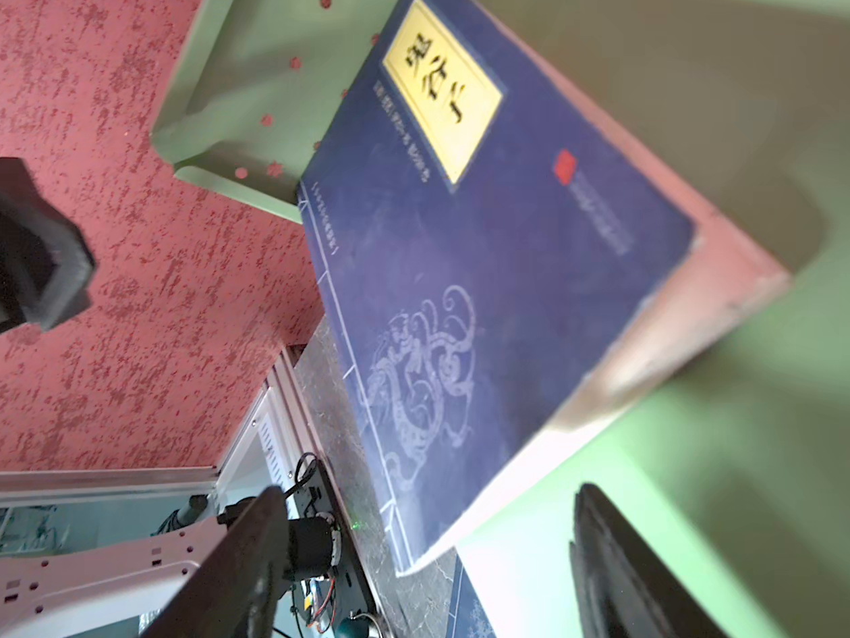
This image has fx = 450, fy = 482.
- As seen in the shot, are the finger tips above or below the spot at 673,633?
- Above.
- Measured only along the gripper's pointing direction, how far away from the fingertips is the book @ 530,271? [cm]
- 4.2 cm.
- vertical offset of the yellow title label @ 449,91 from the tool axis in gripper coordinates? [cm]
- Up: 6.5 cm.
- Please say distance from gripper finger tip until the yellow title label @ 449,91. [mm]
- 128 mm.
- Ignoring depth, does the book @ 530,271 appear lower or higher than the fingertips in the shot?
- Higher.
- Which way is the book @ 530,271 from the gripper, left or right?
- Right.
